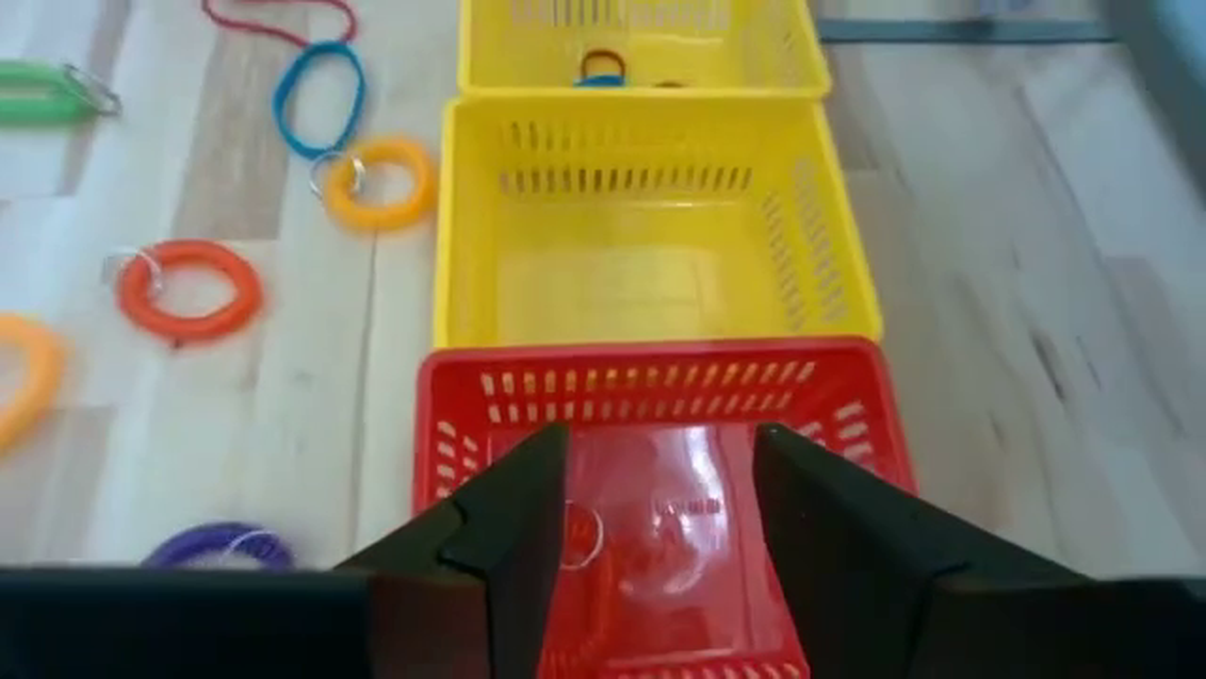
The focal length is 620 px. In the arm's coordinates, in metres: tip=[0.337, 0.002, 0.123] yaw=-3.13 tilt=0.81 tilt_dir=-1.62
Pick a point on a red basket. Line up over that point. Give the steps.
Red basket: pixel (668, 596)
Where the gripper would land: (607, 544)
Offset right in the picture ≈ 0.023 m
Offset up in the picture ≈ -0.017 m
Picture right, in the arm's axes = (cos(yaw), sin(yaw)) = (cos(-3.13), sin(-3.13)) = (-1.000, -0.012)
Picture up, in the arm's axes = (-sin(yaw), cos(yaw)) = (0.012, -1.000)
Move = offset right × picture right + offset up × picture up = 0.023 × (-1.000, -0.012) + (-0.017) × (0.012, -1.000) = (-0.023, 0.017) m
New position = tip + move = (0.337, 0.002) + (-0.023, 0.017) = (0.314, 0.019) m
Distance to move = √((-0.023)² + 0.017²) = 0.029 m
Already lined up (within 0.02 m)? 0.029 ≥ 0.02, so no
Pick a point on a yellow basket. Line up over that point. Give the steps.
Yellow basket: pixel (647, 223)
Where the gripper would land: (607, 544)
Offset right in the picture ≈ 0.018 m
Offset up in the picture ≈ 0.144 m
Picture right, in the arm's axes = (cos(yaw), sin(yaw)) = (cos(-3.13), sin(-3.13)) = (-1.000, -0.012)
Picture up, in the arm's axes = (-sin(yaw), cos(yaw)) = (0.012, -1.000)
Move = offset right × picture right + offset up × picture up = 0.018 × (-1.000, -0.012) + 0.144 × (0.012, -1.000) = (-0.016, -0.144) m
New position = tip + move = (0.337, 0.002) + (-0.016, -0.144) = (0.321, -0.142) m
Distance to move = √((-0.016)² + (-0.144)²) = 0.145 m
Already lined up (within 0.02 m)? 0.145 ≥ 0.02, so no
